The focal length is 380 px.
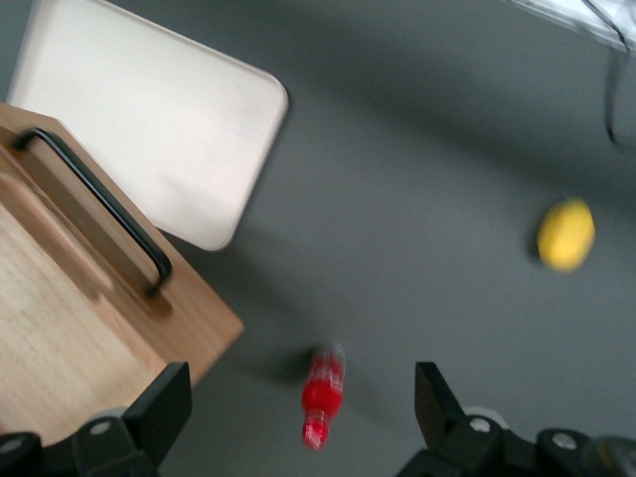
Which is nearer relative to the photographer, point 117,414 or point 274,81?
point 117,414

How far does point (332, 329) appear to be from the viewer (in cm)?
58.9

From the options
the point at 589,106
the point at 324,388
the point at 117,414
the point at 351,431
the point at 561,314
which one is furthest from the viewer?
the point at 351,431

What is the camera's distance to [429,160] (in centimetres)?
54.5

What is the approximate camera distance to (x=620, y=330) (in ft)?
1.826

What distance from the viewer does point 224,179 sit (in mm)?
570

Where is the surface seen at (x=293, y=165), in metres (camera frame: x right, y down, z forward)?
(-0.042, -0.108, 0.560)

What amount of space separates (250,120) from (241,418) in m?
0.470

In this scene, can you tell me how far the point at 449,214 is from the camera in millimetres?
553

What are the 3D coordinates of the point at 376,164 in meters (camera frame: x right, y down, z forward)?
(0.077, -0.107, 0.551)

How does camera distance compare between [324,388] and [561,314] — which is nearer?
[324,388]

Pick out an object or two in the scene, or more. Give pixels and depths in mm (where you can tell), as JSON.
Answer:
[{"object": "drawer", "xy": [70, 328]}, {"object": "bottle", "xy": [323, 396], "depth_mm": 460}]

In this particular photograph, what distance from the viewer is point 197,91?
1.820 feet

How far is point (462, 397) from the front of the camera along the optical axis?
58.7 centimetres

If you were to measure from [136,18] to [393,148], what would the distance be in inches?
16.30

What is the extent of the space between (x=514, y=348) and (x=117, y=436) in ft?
1.954

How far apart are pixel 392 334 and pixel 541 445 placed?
1.656 feet

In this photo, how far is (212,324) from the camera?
0.343 meters
